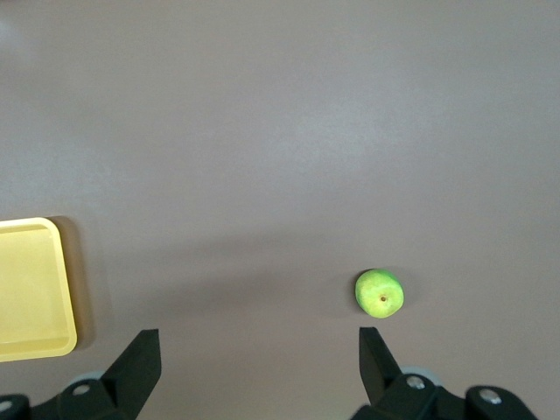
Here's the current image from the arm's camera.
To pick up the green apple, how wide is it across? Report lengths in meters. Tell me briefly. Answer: Side to side, the width of the green apple is about 0.077 m.
